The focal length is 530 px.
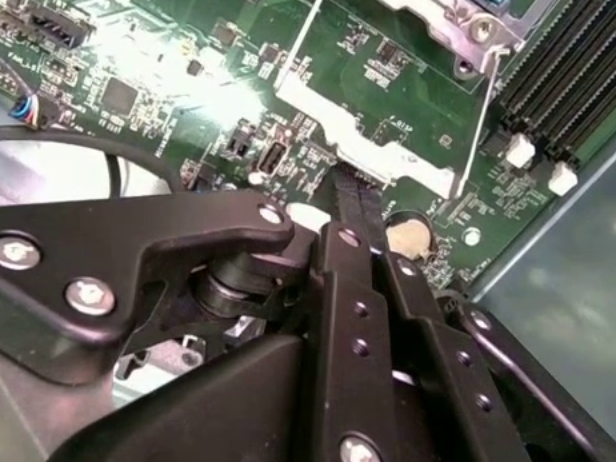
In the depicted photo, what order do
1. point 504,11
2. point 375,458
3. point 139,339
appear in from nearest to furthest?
point 375,458 < point 139,339 < point 504,11

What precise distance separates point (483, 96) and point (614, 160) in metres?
0.054

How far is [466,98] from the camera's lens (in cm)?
19.1

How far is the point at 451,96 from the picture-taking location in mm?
191

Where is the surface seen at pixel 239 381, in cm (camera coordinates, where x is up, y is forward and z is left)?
(-2.1, 7.3, 1.0)

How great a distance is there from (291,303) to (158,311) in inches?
1.18

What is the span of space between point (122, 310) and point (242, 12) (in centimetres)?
13.6

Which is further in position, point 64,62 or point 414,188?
point 414,188

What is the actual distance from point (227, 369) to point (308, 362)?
0.013 m

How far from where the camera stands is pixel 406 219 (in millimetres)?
211

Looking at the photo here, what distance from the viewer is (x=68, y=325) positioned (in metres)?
0.064

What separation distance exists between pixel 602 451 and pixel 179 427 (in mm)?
75

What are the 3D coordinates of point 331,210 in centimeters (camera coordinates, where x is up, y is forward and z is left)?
(0.6, 14.6, -0.6)

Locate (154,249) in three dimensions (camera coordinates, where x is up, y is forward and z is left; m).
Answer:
(-0.003, 0.086, 0.025)

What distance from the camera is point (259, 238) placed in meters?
0.106

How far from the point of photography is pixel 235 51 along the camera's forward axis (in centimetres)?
18.5

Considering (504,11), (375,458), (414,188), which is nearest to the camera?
(375,458)

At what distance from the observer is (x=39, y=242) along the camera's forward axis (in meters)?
0.074

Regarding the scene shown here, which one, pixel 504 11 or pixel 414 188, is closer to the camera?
pixel 504 11

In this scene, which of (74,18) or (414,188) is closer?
(74,18)

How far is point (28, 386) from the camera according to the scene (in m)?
0.065

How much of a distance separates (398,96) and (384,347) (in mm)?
126

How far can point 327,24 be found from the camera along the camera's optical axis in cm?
18.0
